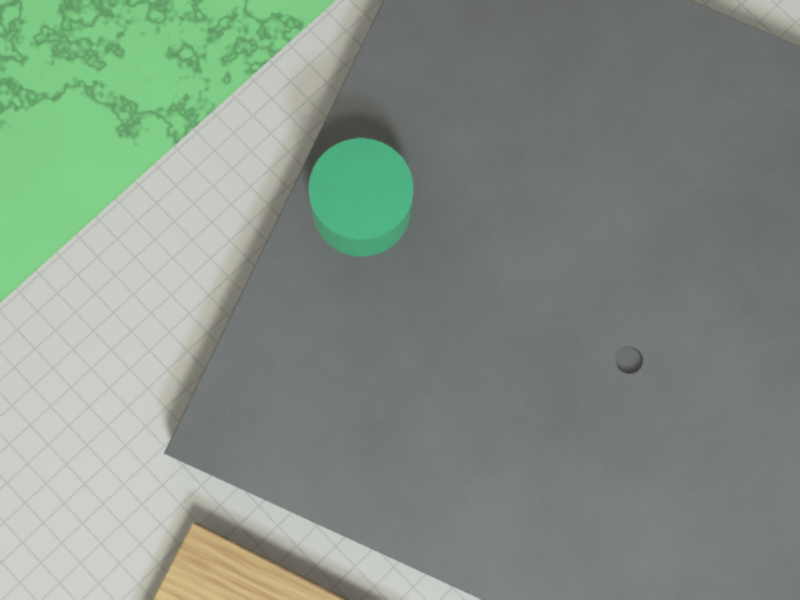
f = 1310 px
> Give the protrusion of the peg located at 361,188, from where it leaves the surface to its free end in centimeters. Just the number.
2.4
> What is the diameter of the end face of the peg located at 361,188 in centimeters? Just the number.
3.3
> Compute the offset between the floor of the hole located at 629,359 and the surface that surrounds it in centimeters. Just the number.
0.4
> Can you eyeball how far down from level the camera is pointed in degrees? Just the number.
79
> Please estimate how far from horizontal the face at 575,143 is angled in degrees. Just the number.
0
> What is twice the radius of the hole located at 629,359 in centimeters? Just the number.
0.9
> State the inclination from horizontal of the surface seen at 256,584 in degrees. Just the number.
0
